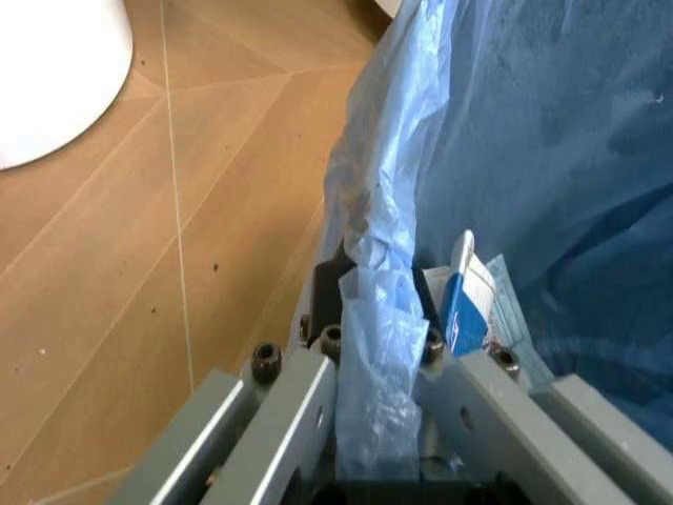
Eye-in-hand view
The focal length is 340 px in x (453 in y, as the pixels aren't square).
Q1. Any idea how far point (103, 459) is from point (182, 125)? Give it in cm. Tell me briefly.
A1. Around 35.1 centimeters.

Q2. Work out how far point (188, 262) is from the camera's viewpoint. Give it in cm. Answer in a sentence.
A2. It's about 44.2 centimeters away.

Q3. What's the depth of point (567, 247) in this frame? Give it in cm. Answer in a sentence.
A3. It's about 20.9 centimeters away.

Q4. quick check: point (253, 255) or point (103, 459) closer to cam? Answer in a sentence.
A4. The closer one is point (103, 459).

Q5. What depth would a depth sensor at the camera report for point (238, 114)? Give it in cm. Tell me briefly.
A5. Maybe 54.1 centimeters.

